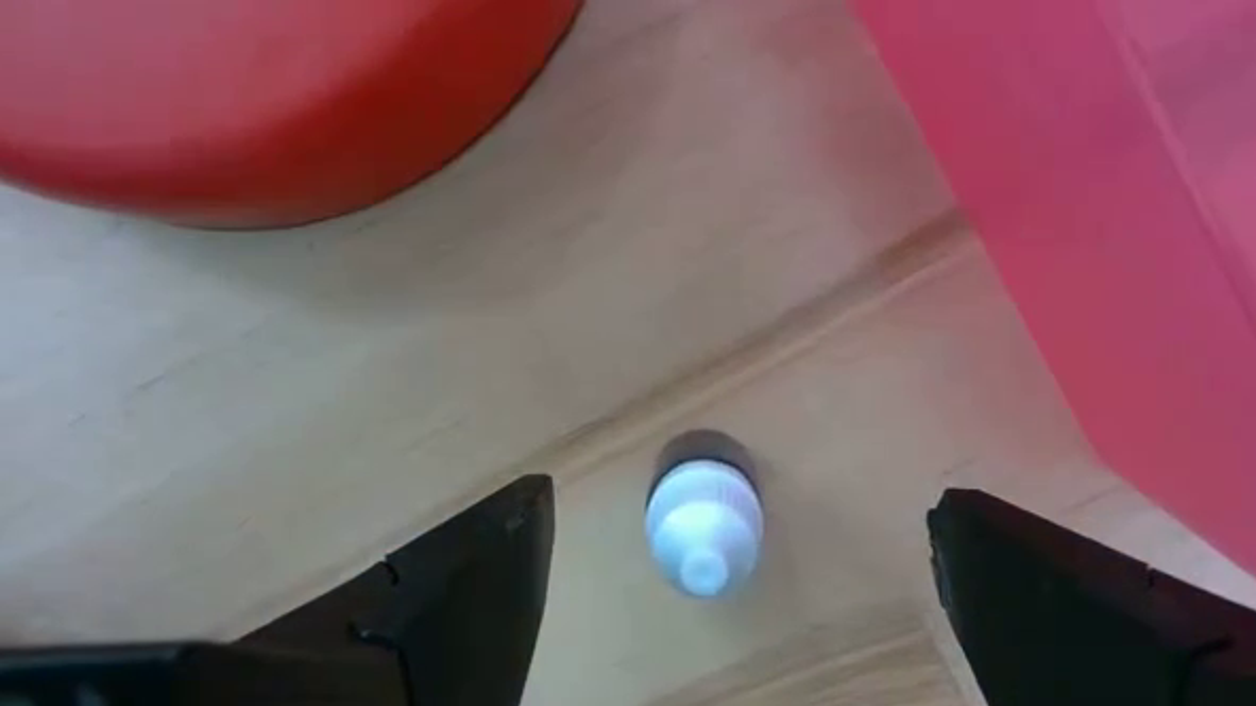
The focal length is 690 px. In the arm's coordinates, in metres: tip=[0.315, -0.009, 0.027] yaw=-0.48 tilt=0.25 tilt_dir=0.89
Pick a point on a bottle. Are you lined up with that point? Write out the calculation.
Bottle: pixel (706, 524)
Going straight down, the gripper lands at: (746, 503)
Gap right in the image ≈ -0.007 m
Gap up in the image ≈ -0.002 m
Image right, in the arm's axes = (cos(yaw), sin(yaw)) = (cos(-0.48), sin(-0.48)) = (0.887, -0.462)
Image up, in the arm's axes = (-sin(yaw), cos(yaw)) = (0.462, 0.887)
Move = gap right * image right + gap up * image up = -0.007 * (0.887, -0.462) + (-0.002) * (0.462, 0.887) = (-0.007, 0.001) m
New position = tip + move = (0.315, -0.009) + (-0.007, 0.001) = (0.308, -0.008) m
Length of the move = sqrt((-0.007)^2 + 0.001^2) = 0.007 m
Lined up (within 0.02 m)? 0.007 < 0.02, so yes
